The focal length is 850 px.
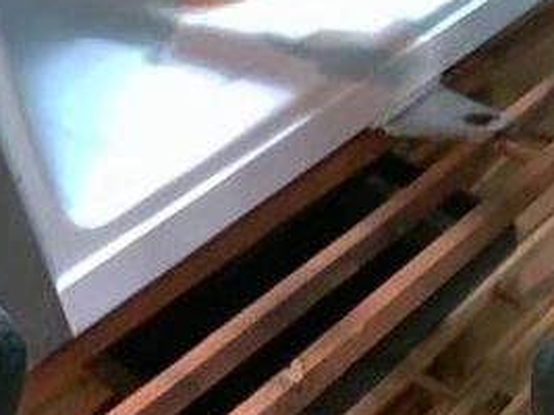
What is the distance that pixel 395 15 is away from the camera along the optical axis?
1.255 feet

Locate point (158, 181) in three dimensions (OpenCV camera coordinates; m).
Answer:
(-0.043, -0.009, 0.306)

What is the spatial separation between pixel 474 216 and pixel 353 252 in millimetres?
52

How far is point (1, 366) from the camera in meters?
0.090

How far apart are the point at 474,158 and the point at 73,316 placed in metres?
0.182

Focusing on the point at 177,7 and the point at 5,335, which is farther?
the point at 177,7

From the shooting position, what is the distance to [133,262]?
301mm

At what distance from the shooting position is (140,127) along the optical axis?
335 millimetres

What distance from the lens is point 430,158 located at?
0.384 meters

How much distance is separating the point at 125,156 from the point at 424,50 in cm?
14.8

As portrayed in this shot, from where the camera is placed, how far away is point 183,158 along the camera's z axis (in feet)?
1.038

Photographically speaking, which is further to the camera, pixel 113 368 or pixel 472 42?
pixel 472 42

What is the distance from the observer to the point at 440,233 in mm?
355

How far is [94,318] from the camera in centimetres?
29.4

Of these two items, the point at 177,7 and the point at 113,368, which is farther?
the point at 177,7

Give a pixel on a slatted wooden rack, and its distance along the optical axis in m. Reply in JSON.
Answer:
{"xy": [376, 337], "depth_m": 0.295}

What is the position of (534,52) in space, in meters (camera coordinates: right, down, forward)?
(0.132, -0.079, 0.451)

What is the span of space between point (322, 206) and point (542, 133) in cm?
10.4
